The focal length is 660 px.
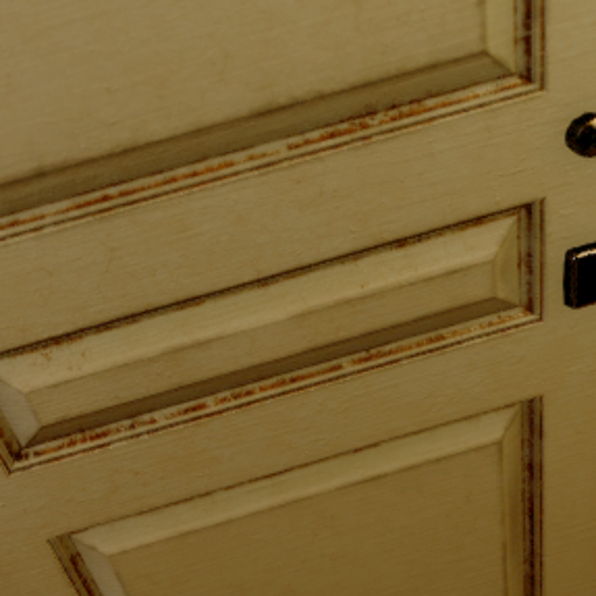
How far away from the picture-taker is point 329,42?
738 millimetres

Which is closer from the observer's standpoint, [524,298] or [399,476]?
[524,298]

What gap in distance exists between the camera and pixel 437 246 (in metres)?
0.95

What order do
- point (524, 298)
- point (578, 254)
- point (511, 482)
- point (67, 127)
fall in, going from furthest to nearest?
point (511, 482) > point (524, 298) > point (578, 254) > point (67, 127)

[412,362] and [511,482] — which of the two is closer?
[412,362]

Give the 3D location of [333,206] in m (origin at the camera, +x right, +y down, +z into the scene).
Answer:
(0.04, -0.12, 0.86)

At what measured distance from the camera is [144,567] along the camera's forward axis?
1.15m

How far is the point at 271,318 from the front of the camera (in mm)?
933

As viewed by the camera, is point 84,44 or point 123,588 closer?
point 84,44

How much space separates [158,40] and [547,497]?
1.06m

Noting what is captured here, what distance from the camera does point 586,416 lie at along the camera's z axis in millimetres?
1199

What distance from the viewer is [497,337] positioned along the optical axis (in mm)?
1051

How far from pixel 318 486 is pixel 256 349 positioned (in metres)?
0.32

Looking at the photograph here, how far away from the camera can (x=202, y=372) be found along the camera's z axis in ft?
3.13

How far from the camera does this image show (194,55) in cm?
71

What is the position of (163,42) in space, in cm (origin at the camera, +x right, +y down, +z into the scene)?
(-15, -28, 69)

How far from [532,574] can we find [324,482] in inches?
22.6

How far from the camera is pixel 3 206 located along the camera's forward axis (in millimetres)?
762

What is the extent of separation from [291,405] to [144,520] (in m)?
0.33

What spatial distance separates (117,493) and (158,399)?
0.19 metres

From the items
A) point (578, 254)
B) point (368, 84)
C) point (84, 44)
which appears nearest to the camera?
point (84, 44)

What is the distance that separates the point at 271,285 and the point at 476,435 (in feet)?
1.57

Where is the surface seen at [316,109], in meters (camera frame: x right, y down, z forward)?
(0.02, -0.23, 0.79)
